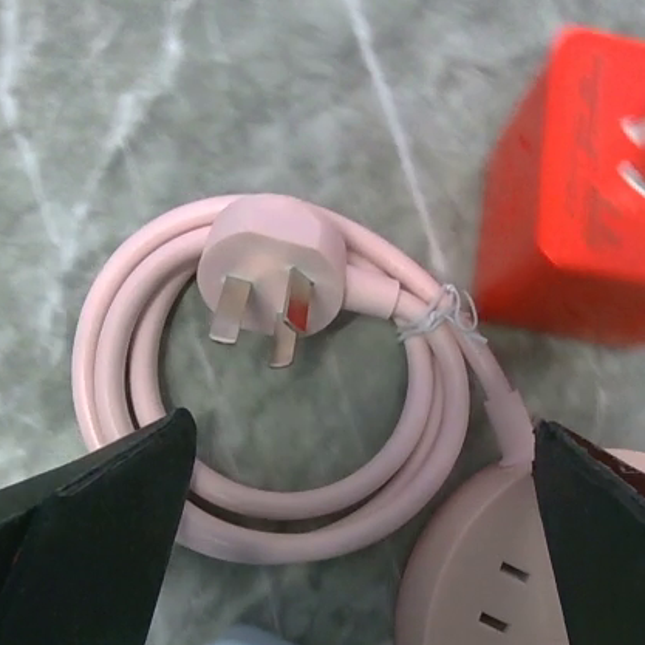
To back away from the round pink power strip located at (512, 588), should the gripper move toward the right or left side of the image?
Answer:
left
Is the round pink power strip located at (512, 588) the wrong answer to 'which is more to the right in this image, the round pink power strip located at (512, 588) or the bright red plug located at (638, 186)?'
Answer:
yes
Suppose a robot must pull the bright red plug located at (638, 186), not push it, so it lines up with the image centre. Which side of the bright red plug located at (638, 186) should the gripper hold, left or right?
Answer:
left
